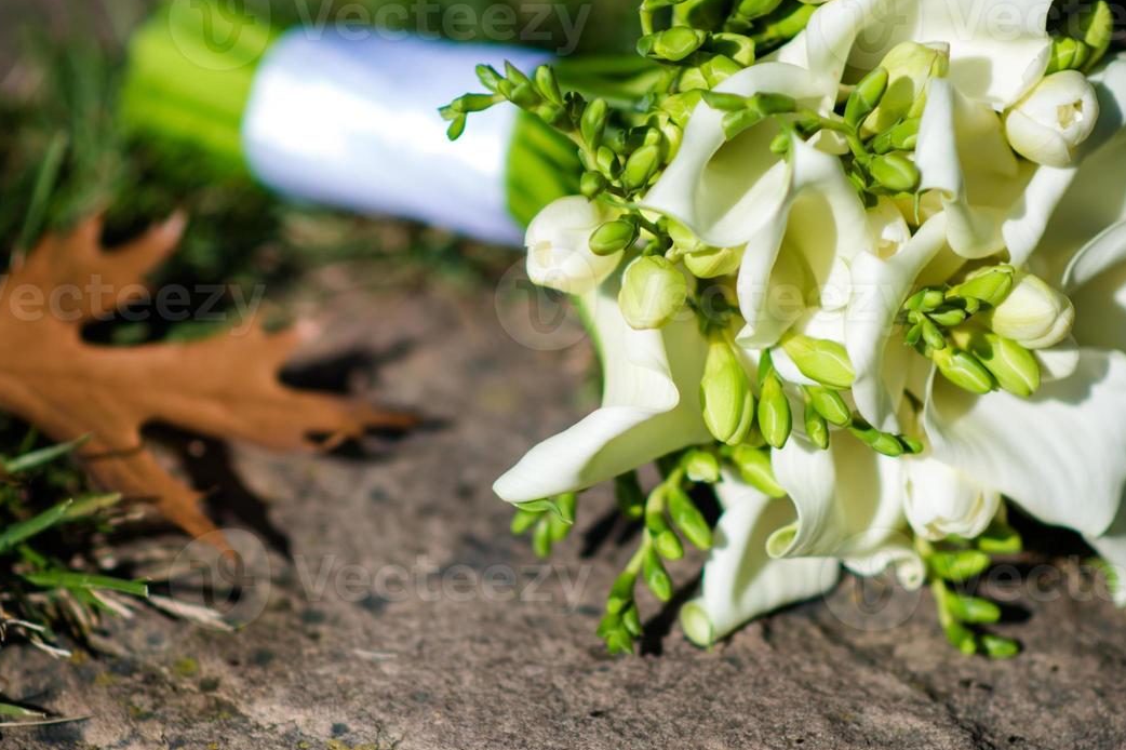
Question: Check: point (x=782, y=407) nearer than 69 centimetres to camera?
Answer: yes

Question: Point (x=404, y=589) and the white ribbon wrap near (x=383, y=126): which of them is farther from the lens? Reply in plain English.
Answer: The farther one is the white ribbon wrap near (x=383, y=126).

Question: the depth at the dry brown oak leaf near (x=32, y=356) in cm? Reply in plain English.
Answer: I'd estimate 41.7 centimetres.

